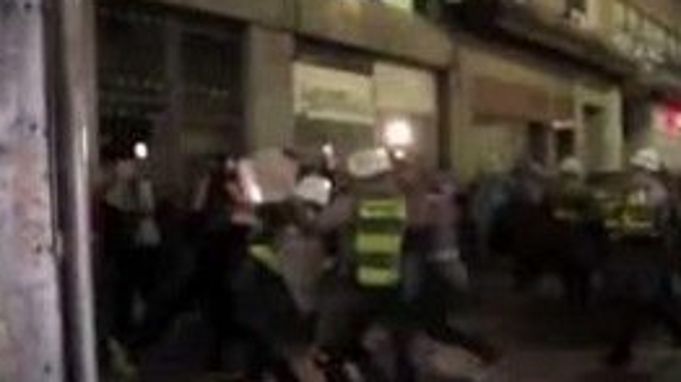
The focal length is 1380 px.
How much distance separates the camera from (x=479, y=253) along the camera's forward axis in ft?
17.2

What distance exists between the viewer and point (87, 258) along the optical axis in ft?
13.7

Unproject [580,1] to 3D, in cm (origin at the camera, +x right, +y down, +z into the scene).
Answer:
(93, -74, 535)

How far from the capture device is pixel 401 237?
16.7 ft

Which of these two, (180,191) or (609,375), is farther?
(609,375)

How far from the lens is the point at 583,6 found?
538cm

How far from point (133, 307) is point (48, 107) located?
0.83 m

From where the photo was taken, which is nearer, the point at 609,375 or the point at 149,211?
the point at 149,211

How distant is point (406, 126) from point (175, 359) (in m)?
1.22

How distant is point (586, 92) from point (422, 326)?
111 centimetres

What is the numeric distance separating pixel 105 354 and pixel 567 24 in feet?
7.44

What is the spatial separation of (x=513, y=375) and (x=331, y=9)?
1588 millimetres

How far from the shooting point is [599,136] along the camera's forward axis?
204 inches

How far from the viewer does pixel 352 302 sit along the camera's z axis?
5383 millimetres

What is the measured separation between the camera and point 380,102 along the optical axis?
16.3 ft

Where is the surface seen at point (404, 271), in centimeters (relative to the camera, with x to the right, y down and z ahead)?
(24, 31, 527)

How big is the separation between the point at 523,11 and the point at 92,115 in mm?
1854

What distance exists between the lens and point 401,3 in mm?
5496

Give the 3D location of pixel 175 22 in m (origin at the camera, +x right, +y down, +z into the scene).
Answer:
(-0.58, -0.59, 4.93)

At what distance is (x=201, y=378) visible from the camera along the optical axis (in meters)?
4.69
